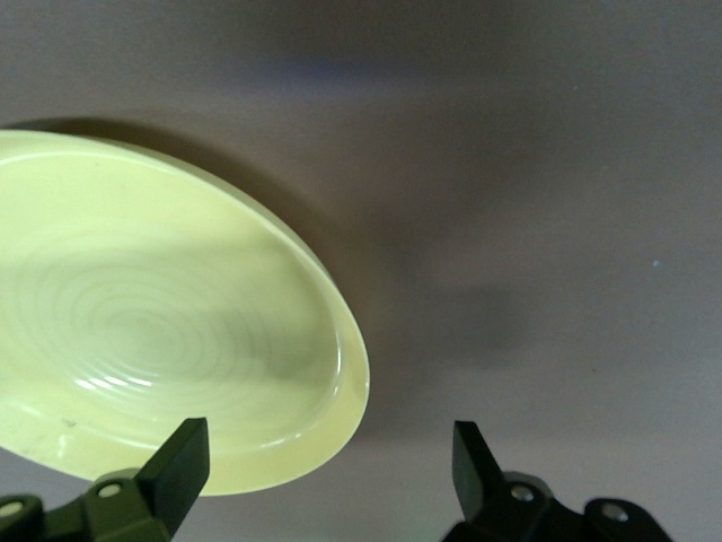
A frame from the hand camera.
<question>Give the 3D distance separating point <579, 80> and the yellow plate near <158, 329>. Use cm.</question>
<answer>Somewhere around 16.9 cm.</answer>
<question>Would you say point <29, 299> or point <438, 46> is farther from the camera?</question>
<answer>Farther: point <29, 299></answer>
<question>Who's closer to the camera, point <412, 314> or point <658, 215>?</question>
<answer>Point <658, 215>, by the look of it.</answer>
<question>Tell which is farther away: point <579, 80> or the yellow plate near <158, 329>.</question>
<answer>the yellow plate near <158, 329></answer>
<question>what is distance of point <406, 95> to the camera
Use cm.</question>
<answer>Estimated at 12.1 cm.</answer>
<question>what is distance of point <117, 234> to the camera
Use cm.</question>
<answer>It's about 14.8 cm away.</answer>
